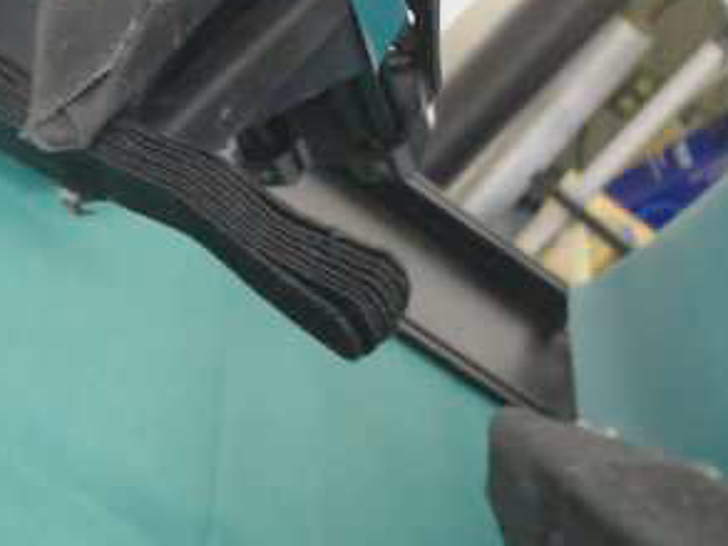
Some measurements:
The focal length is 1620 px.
- If I'm looking through this camera, how far away is the point at column 294, row 249 (cm)?
- 24.7 centimetres
- For this image, determine the depth of the point at column 530, row 95. (in cm)
- 303.6 centimetres
- Need the closer of the point at column 468, row 23 and the point at column 155, row 3 to the camera.
- the point at column 155, row 3
- Given the point at column 691, row 495 and the point at column 428, row 259, return the one closer to the camera.
- the point at column 691, row 495
- please estimate depth for the point at column 667, row 28
(in cm)
- 313.5 centimetres
